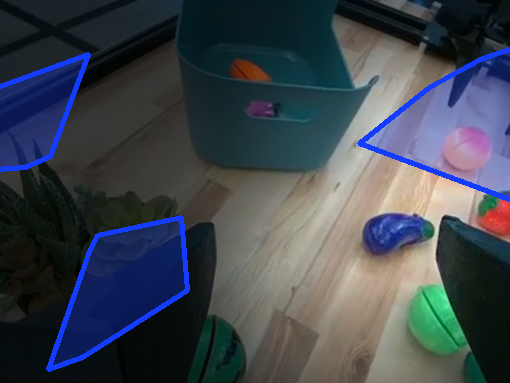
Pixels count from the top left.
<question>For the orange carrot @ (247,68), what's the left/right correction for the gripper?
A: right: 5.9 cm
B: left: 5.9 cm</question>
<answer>B</answer>
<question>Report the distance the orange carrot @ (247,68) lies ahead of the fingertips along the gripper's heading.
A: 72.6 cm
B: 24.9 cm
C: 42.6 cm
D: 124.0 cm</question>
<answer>C</answer>
